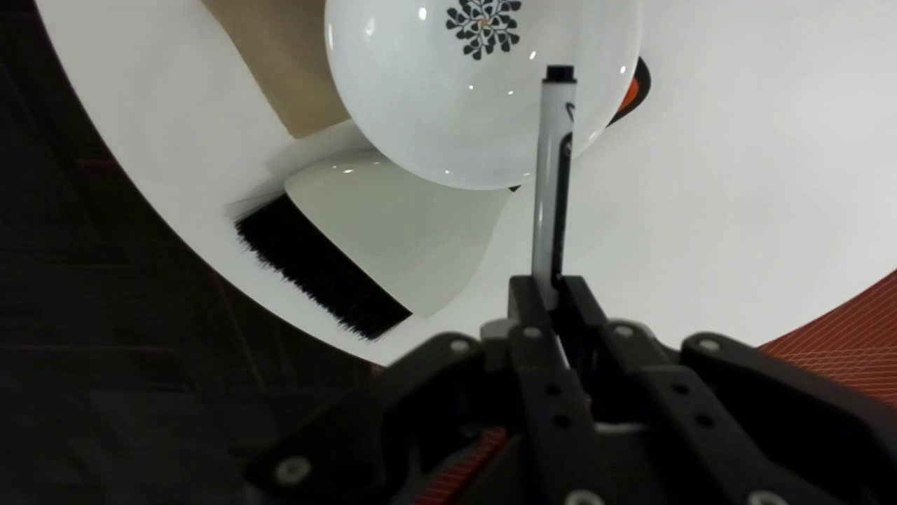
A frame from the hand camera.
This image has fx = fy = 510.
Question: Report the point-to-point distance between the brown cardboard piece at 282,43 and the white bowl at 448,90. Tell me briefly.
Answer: Straight line: 0.098 metres.

